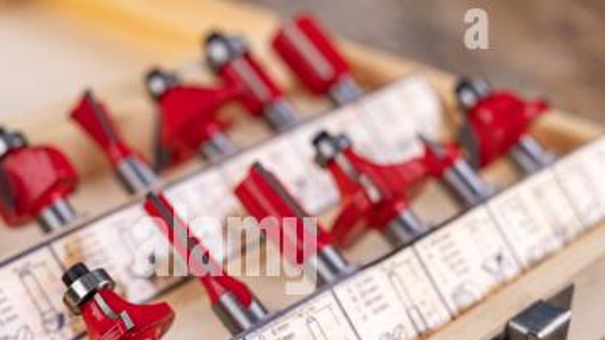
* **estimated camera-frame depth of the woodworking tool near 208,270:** 48.7 cm
